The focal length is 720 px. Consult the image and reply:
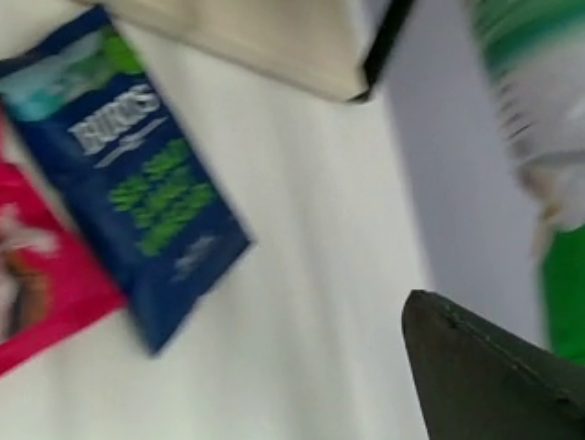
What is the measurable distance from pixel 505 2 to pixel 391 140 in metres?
0.53

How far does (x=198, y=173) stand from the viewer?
47.9 cm

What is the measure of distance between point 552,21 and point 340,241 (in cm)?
40.7

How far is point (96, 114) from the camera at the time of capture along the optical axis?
41.0 centimetres

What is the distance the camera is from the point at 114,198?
0.40 meters

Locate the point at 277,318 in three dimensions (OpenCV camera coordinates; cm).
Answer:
(-1.2, 7.4, 54.1)

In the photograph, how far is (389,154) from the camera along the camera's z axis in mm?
779

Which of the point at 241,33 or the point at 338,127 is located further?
the point at 338,127

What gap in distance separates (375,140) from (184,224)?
355 mm

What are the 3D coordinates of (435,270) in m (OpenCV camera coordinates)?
(0.151, 0.054, 0.789)

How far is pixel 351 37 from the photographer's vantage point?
28.95 inches

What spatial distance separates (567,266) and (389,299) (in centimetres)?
44.2

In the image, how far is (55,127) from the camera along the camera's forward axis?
38.4 cm

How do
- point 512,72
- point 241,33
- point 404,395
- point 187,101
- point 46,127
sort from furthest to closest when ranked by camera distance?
point 404,395 → point 241,33 → point 187,101 → point 46,127 → point 512,72

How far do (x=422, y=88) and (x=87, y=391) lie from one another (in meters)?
0.61

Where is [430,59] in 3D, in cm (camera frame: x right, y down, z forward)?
(16.0, -19.0, 86.9)

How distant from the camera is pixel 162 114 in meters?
0.46

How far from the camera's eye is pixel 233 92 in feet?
1.92

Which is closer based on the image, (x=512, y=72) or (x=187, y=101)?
(x=512, y=72)

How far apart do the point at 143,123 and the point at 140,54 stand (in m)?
0.08

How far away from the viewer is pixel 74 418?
37.5cm

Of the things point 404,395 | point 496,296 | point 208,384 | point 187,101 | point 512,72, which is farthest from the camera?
point 496,296

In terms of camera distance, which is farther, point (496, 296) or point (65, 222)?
point (496, 296)
